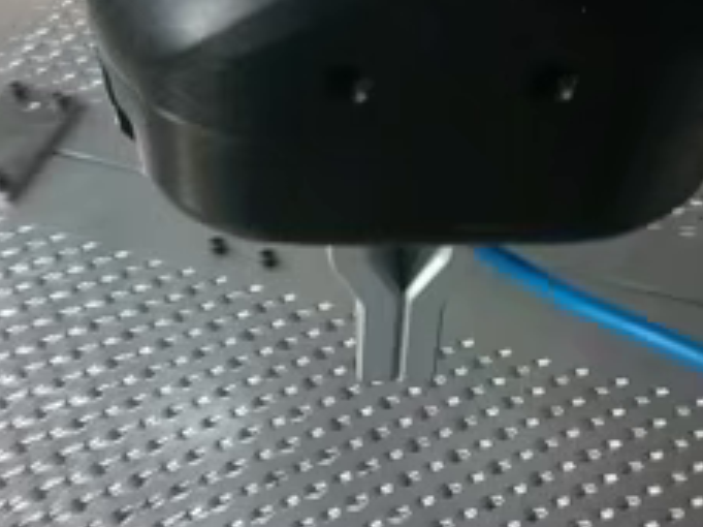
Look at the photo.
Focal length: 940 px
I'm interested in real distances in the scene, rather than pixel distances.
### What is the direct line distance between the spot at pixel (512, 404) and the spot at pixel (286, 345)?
~12 centimetres

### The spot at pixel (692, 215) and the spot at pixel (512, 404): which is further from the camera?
the spot at pixel (692, 215)

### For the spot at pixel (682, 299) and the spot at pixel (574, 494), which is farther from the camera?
the spot at pixel (682, 299)

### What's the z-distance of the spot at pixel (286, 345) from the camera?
~49 centimetres

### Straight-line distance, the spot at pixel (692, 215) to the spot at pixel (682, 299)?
~7 centimetres

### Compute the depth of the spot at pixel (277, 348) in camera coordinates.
~49 centimetres

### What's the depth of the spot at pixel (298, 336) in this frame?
~49 centimetres

